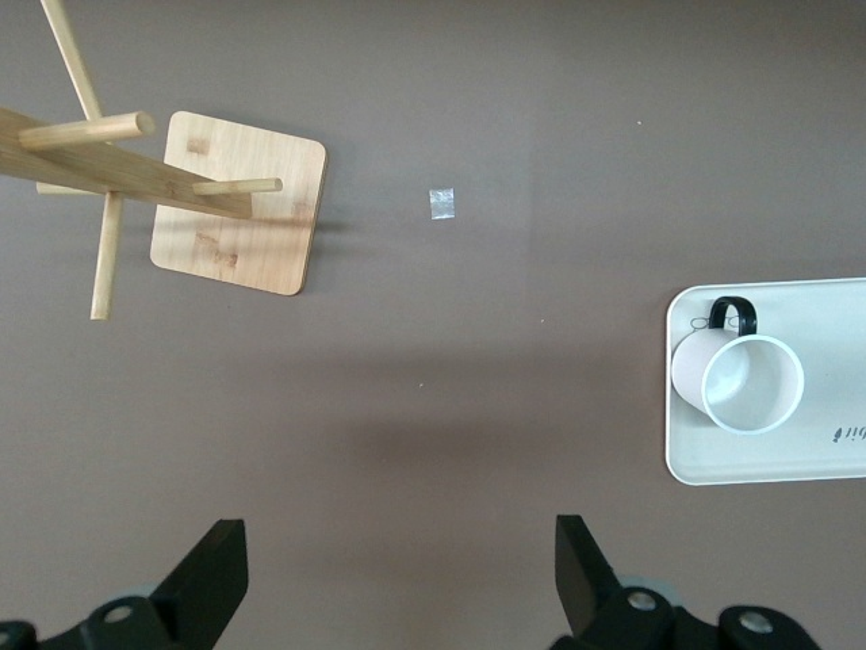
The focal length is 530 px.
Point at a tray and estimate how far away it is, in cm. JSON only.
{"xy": [816, 314], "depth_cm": 55.2}
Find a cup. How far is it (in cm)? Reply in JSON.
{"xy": [740, 378], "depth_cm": 56.3}
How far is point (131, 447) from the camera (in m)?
0.57
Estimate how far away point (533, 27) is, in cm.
51.6
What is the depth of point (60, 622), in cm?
60.0
